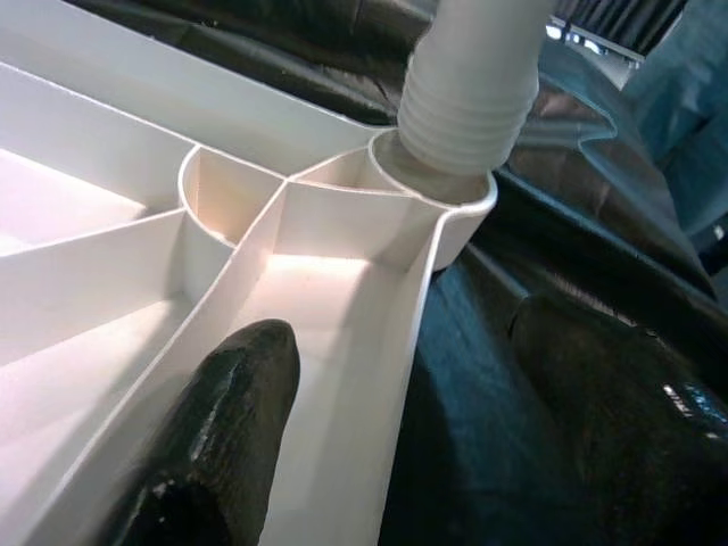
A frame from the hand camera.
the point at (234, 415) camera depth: 0.066 meters
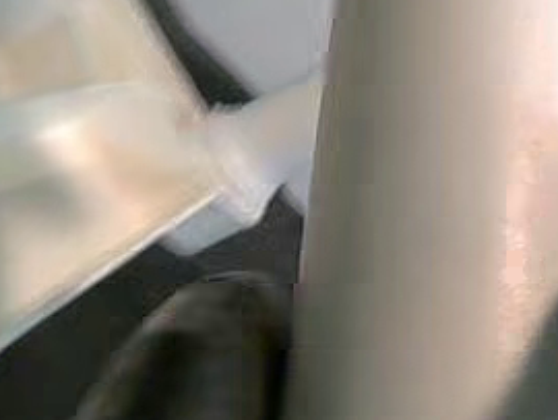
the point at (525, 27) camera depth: 0.091 meters
